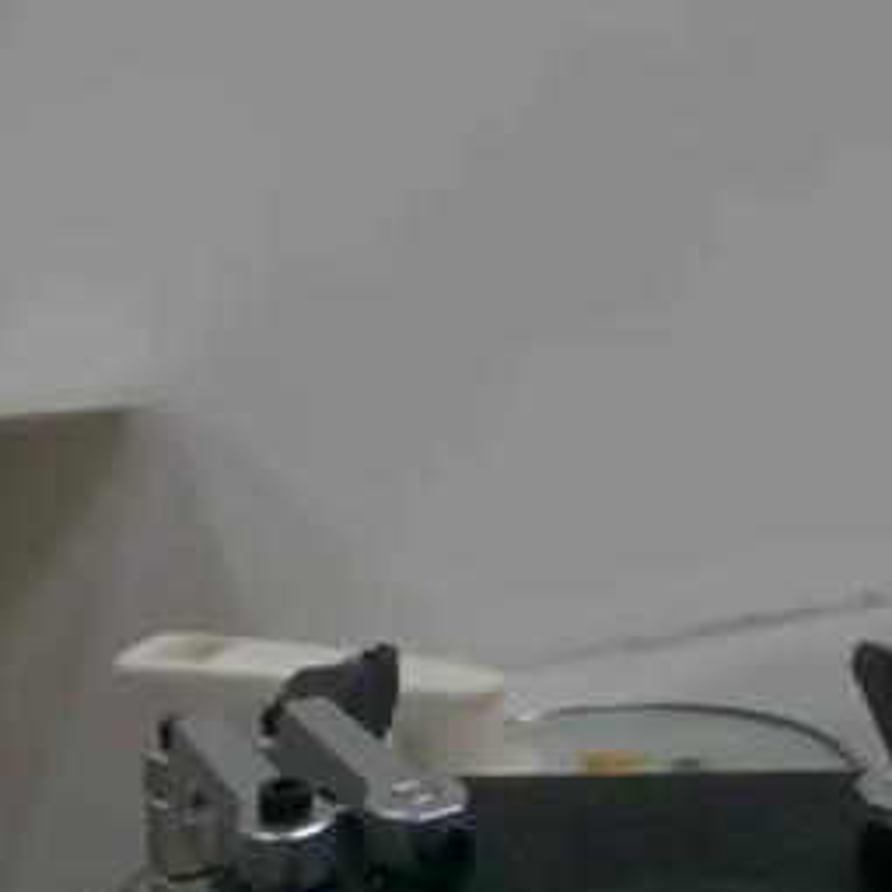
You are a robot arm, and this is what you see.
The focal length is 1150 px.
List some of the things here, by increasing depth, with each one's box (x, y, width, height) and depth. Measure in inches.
- white pan handle: [115, 633, 413, 140], 16.0 in
- white electric cooking pot: [115, 633, 746, 144], 16.0 in

